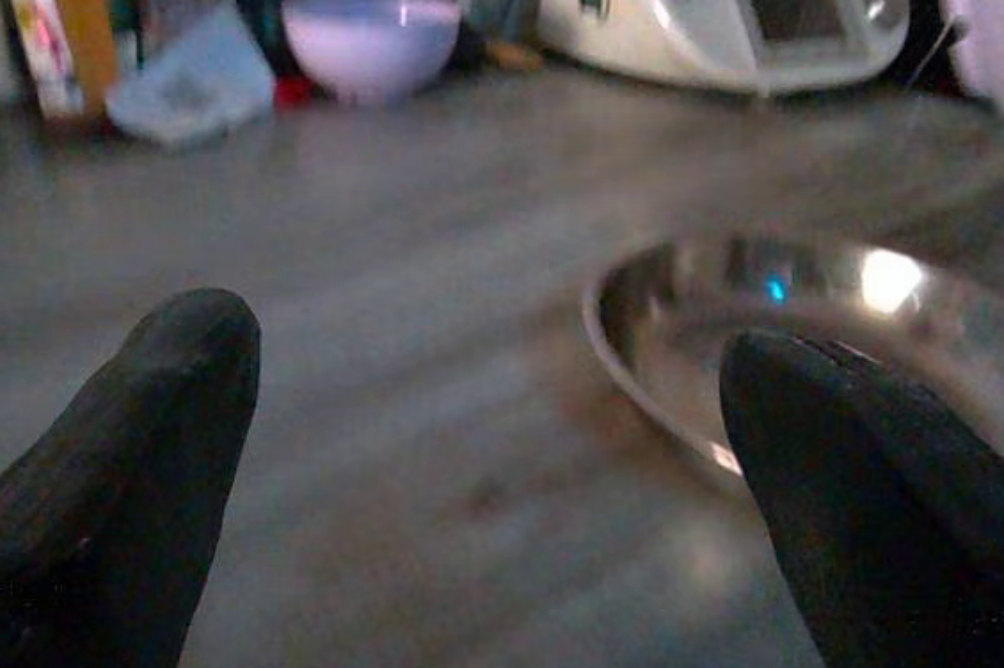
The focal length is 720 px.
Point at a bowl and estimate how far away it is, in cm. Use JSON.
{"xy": [334, 47], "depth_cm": 51.4}
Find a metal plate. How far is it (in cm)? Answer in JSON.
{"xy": [667, 310], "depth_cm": 26.6}
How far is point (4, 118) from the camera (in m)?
0.486
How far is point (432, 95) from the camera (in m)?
0.577
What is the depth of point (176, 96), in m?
0.489
